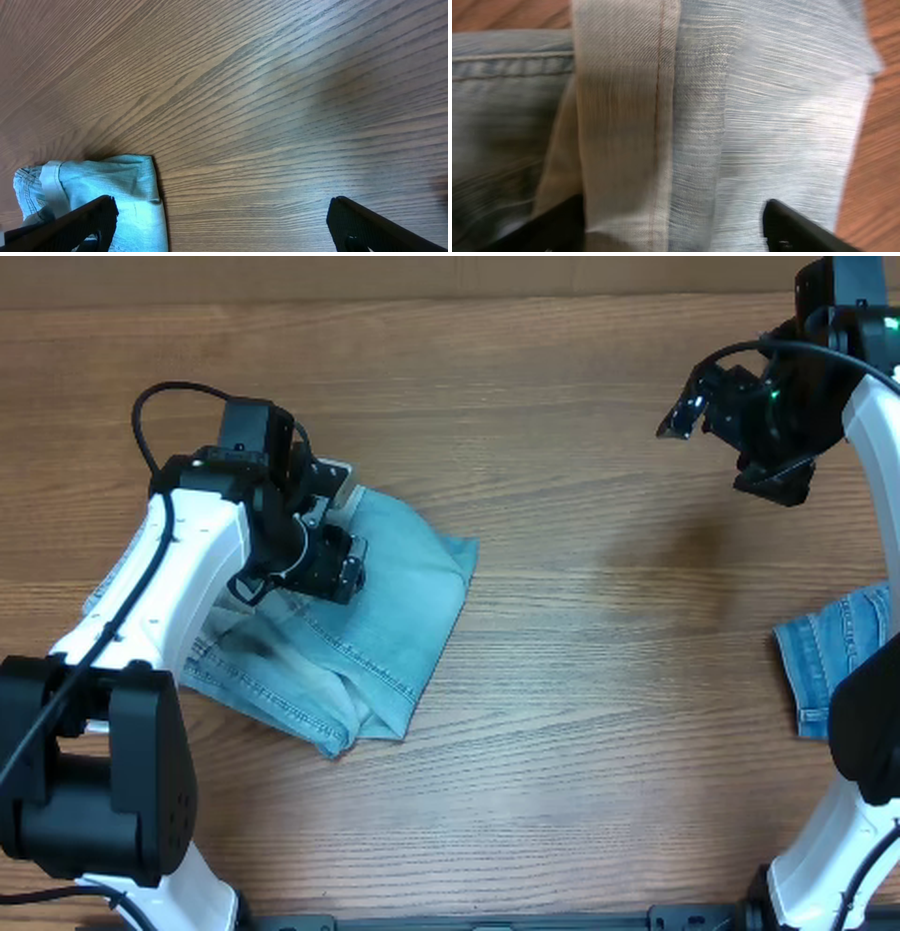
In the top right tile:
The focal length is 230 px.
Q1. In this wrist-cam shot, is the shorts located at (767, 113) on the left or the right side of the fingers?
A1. right

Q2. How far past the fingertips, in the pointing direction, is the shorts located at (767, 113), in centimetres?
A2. 3.3

